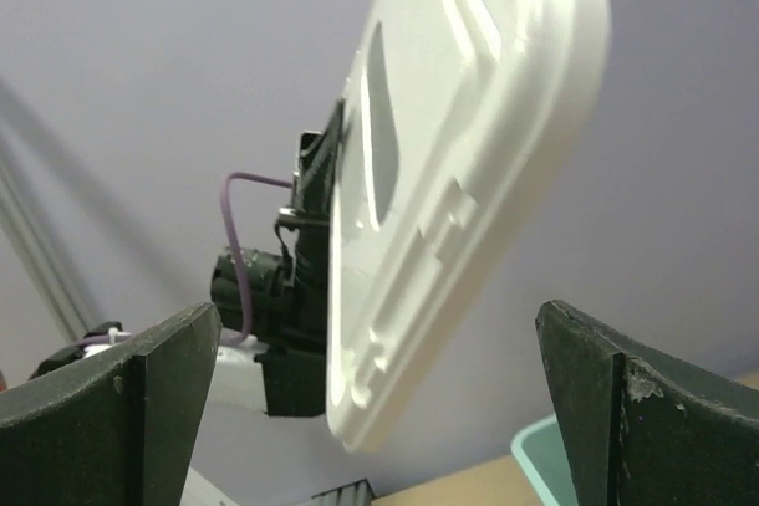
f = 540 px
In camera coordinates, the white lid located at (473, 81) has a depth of 15 cm.
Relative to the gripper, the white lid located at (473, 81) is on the right.
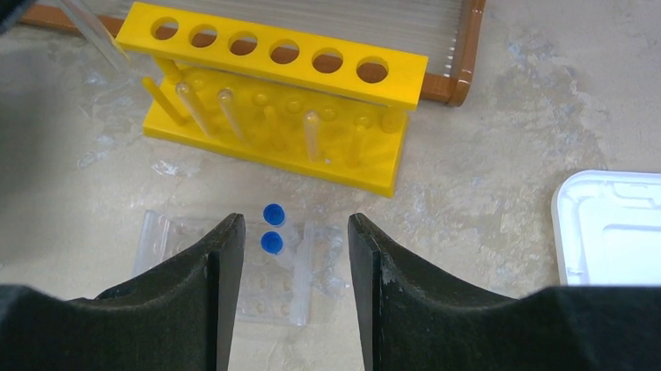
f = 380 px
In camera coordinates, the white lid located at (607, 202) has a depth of 30 cm.
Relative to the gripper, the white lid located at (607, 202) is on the right.
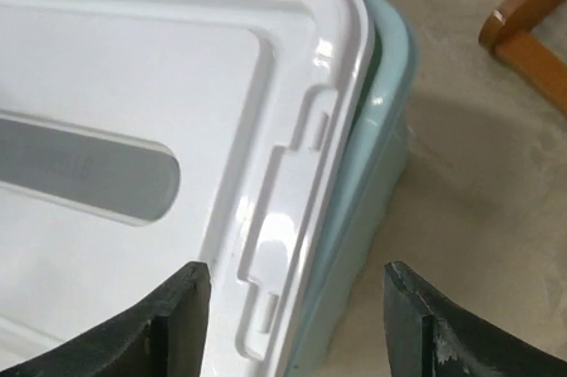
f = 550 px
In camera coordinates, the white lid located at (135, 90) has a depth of 25 cm.
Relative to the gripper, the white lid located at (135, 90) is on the left.
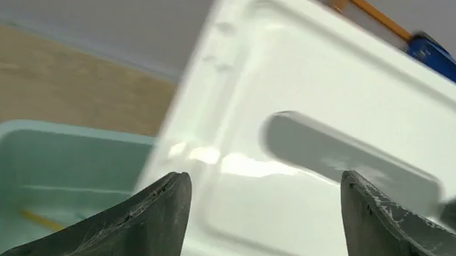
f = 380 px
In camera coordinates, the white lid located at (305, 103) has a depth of 28 cm.
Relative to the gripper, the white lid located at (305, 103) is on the right.
